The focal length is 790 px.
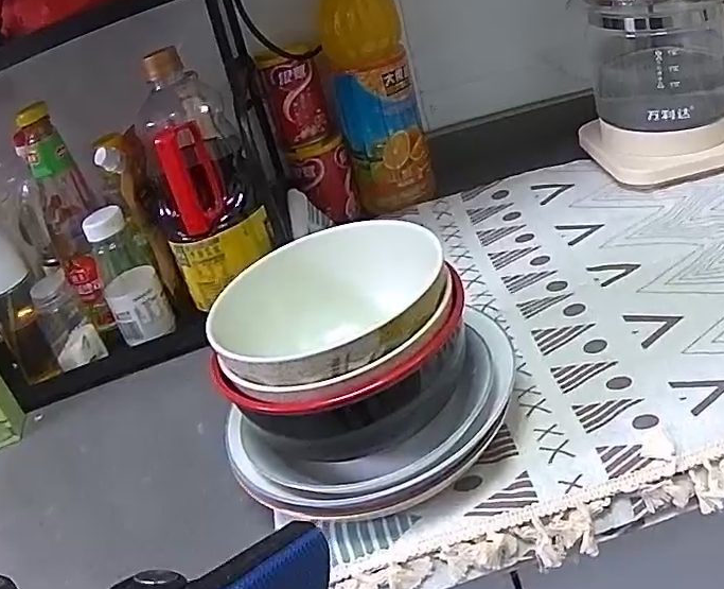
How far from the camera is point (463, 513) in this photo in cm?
45.5

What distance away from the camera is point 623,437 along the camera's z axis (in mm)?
464

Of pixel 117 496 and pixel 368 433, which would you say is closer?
pixel 368 433

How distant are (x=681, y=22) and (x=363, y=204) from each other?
14.55 inches

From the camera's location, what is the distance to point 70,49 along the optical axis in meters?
0.757

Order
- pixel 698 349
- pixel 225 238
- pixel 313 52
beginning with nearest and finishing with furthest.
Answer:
pixel 698 349
pixel 225 238
pixel 313 52

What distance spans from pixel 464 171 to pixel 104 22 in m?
0.417

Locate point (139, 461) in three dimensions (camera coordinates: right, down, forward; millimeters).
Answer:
(-183, 127, 605)

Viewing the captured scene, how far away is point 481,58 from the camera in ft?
2.749

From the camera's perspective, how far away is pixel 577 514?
447 mm

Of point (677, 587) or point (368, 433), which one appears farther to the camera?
point (677, 587)

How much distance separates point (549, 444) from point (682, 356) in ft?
0.395

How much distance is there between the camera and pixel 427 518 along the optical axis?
458mm

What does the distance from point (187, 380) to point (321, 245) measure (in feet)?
0.719

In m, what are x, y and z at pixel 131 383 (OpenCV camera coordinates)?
(-0.215, 0.077, 0.702)

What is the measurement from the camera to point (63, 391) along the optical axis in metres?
0.716

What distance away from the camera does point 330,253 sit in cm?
53.6

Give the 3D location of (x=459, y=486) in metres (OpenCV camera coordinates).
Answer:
(0.058, 0.117, 0.472)

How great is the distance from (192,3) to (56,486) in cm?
47.0

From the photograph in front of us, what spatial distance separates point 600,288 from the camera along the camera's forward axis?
606 millimetres

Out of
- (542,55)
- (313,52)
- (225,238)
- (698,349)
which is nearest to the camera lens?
(698,349)

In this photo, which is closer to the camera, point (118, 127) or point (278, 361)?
point (278, 361)

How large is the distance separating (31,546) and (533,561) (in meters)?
0.386
